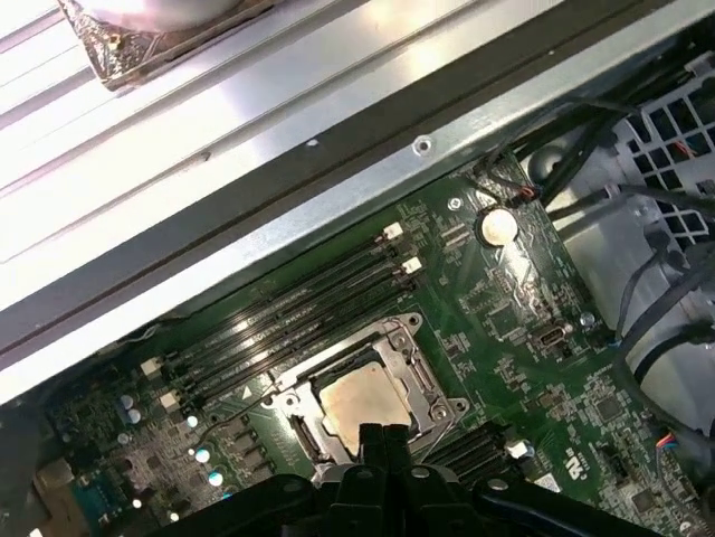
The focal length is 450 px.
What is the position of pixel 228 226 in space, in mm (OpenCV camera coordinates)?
(-29, -11, 100)

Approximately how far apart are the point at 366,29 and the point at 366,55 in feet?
0.052

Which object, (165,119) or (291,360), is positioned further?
(165,119)

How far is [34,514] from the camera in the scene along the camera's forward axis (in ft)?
0.701

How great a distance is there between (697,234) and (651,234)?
0.085 feet

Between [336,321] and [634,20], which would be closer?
[634,20]

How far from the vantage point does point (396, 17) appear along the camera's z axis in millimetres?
272

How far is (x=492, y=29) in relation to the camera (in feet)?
0.897

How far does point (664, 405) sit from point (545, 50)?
257 mm

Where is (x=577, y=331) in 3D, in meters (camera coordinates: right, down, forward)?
(0.127, 0.033, 0.253)

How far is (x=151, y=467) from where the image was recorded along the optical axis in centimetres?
24.9

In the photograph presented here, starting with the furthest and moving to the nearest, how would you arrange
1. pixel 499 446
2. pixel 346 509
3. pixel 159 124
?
pixel 159 124 > pixel 499 446 > pixel 346 509

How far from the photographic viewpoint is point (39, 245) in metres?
0.274

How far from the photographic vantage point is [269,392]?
0.815 ft

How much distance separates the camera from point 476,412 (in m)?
0.252

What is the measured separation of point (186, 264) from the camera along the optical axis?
101mm

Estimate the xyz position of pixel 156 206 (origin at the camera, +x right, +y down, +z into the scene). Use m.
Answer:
(-0.124, -0.042, 0.276)

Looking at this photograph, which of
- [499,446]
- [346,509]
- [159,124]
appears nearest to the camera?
[346,509]

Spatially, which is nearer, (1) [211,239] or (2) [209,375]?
(1) [211,239]

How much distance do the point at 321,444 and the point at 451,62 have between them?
0.679ft

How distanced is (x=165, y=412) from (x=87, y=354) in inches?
6.52

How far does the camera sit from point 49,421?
246 millimetres

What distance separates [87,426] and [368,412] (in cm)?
16.0
